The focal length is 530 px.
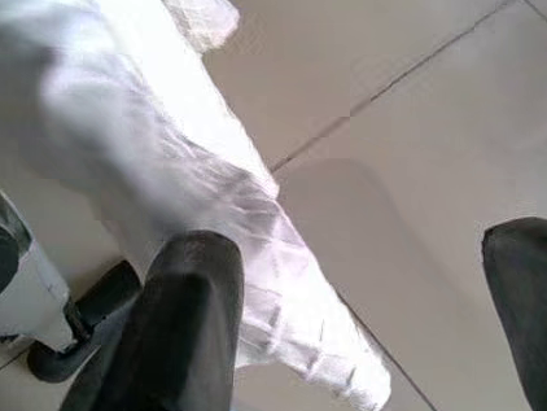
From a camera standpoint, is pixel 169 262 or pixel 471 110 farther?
pixel 471 110

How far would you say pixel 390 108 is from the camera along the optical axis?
74.2 centimetres

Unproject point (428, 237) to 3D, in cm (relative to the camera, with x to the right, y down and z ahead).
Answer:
(20.5, 4.3, 67.8)

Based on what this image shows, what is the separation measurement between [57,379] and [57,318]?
0.170 meters

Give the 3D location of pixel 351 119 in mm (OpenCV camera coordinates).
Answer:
(111, -119, 737)

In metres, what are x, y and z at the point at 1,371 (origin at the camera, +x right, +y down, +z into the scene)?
(-0.322, 0.198, 0.634)

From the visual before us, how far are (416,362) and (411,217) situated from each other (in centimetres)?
18.8

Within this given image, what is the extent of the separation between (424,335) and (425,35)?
436 millimetres

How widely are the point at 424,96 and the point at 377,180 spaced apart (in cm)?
14.9

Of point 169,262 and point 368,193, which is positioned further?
point 368,193

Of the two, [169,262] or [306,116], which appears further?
[306,116]

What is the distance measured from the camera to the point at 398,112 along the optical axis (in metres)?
0.740

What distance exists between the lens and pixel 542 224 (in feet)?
0.299

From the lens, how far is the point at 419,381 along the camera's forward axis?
2.044 feet

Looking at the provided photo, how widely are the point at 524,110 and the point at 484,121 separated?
0.211 ft

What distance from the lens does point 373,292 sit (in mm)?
660

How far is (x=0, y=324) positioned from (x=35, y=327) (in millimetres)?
44

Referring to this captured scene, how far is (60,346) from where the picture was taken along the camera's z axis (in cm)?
57.6

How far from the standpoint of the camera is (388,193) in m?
0.701

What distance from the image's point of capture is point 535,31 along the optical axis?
0.772 m

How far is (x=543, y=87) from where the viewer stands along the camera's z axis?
752 millimetres
